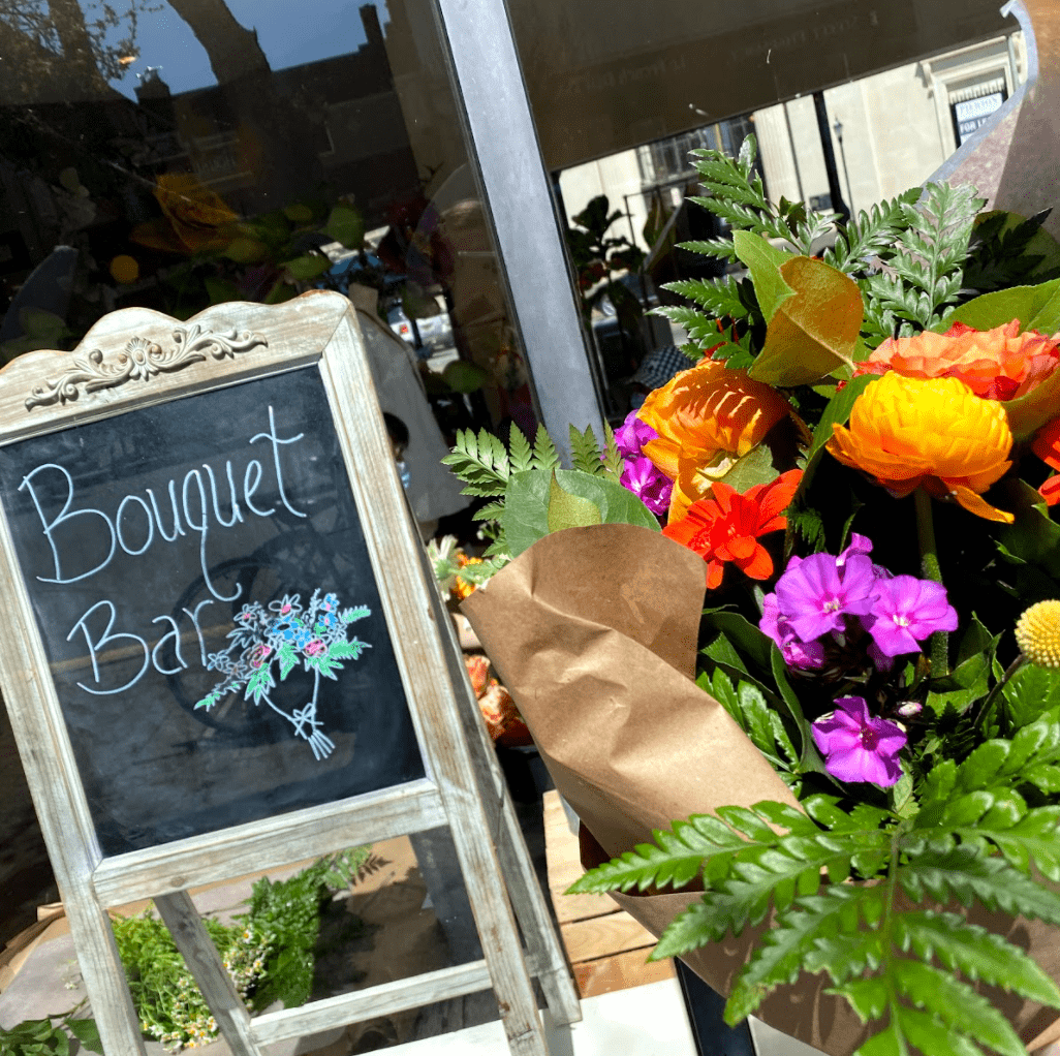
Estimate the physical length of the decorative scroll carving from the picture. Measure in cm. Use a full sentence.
In real life, the decorative scroll carving is about 14.8cm long.
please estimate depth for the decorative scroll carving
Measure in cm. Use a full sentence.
The photo places the decorative scroll carving at a depth of 94.2cm.
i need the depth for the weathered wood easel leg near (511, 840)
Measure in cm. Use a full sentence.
As far as I can tell, the weathered wood easel leg near (511, 840) is 109.9cm from the camera.
